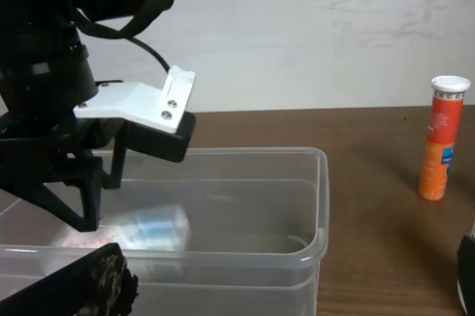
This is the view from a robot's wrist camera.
right or left: where does the orange tube at pixel (451, 86) have to go to get to the container at pixel (251, 193)?
left
From the container at pixel (251, 193), is the orange tube at pixel (451, 86) down or up in the frame?
up
Would 11 centimeters of travel straight ahead put the fingertips short of the container at pixel (251, 193)? Answer yes or no.
Yes
